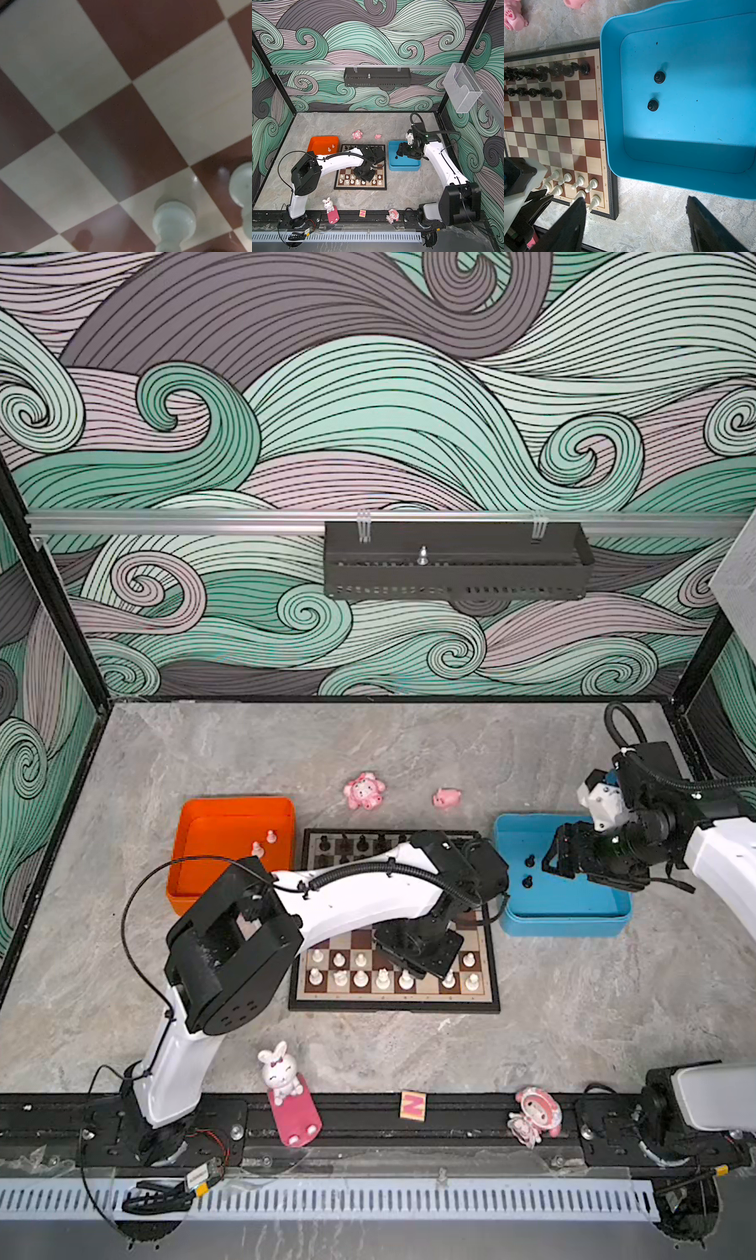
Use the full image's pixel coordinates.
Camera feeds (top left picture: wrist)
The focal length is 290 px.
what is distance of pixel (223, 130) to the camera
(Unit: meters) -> 0.084 m
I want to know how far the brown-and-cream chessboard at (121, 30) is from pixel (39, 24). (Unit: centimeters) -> 2.2 cm
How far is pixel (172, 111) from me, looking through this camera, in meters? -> 0.087 m
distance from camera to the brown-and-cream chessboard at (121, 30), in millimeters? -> 83 mm
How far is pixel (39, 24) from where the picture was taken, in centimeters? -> 9.0 cm
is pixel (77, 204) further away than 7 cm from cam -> yes
